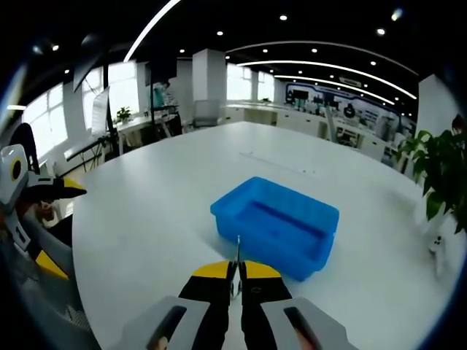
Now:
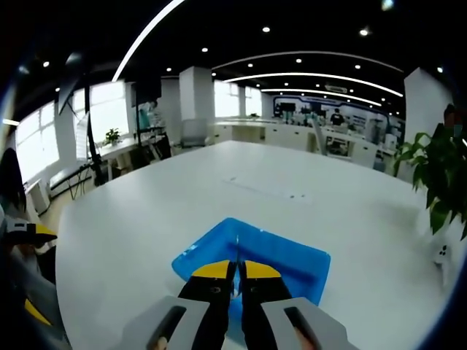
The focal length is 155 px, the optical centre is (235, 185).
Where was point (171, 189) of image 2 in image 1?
[192, 158]
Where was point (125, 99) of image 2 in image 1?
[137, 79]
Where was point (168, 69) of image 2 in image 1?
[182, 51]
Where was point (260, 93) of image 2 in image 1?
[273, 79]
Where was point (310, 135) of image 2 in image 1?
[321, 124]
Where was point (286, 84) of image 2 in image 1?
[300, 72]
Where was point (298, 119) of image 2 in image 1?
[309, 108]
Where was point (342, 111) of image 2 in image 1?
[355, 104]
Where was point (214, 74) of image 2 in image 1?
[227, 57]
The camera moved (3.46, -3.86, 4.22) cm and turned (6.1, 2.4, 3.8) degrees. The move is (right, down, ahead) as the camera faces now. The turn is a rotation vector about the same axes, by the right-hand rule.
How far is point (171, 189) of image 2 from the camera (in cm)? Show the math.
Same point in image 1: (192, 158)
Lens distortion: too large to triangulate
Estimated depth ≈ 45.9 cm
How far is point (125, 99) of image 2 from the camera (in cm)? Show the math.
Same point in image 1: (137, 79)
Lens distortion: too large to triangulate
Estimated depth ≈ 300.4 cm
